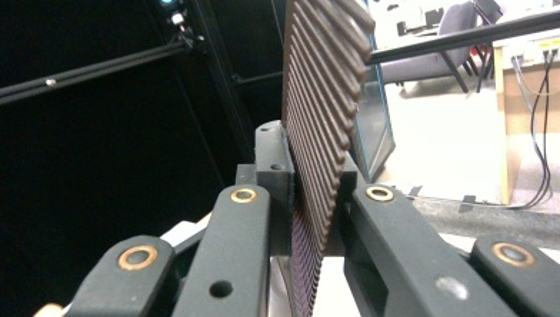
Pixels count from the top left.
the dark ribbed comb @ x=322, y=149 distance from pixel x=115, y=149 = 1.2 m.
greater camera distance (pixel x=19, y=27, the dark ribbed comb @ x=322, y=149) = Pixel x=19, y=27.
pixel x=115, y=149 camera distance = 1.1 m.
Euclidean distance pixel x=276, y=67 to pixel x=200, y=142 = 0.5 m.
